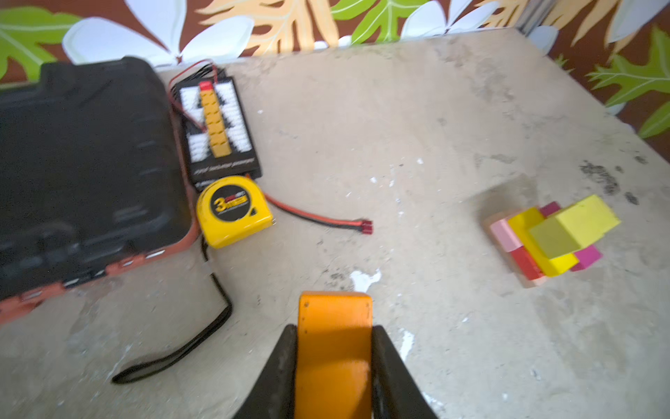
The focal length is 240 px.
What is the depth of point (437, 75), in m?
0.39
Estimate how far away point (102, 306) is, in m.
0.19
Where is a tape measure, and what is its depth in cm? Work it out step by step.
Location: (231, 208)
Endpoints: (218, 180), (243, 238)
Apparent size = sqrt((243 - 218)**2 + (238 - 180)**2) = 63 px
Physical size ~ 5.6 cm
Distance = focal length * physical size / apparent size = 240 * 5.6 / 63 = 21.3 cm
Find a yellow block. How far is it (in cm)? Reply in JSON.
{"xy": [333, 373], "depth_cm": 8.6}
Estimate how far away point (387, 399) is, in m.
0.07
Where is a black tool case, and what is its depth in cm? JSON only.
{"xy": [96, 211], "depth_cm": 16.0}
